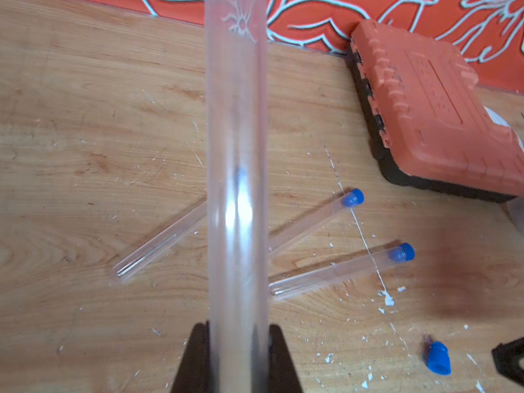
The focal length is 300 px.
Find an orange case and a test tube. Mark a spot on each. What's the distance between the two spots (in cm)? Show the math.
Orange case: pixel (439, 132), depth ~ 35.3 cm
Test tube: pixel (341, 271), depth ~ 28.4 cm
Gap in the image plane ~ 19.1 cm
Depth gap = 35.3 - 28.4 = 6.9 cm
Distance = sqrt(gap in the image plane**2 + depth gap**2) = sqrt(19.1**2 + 6.9**2) = 20.3 cm
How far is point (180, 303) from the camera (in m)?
0.23
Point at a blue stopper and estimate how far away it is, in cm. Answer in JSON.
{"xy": [439, 353], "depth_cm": 25.4}
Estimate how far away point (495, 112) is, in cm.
54.2
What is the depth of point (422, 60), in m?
0.44
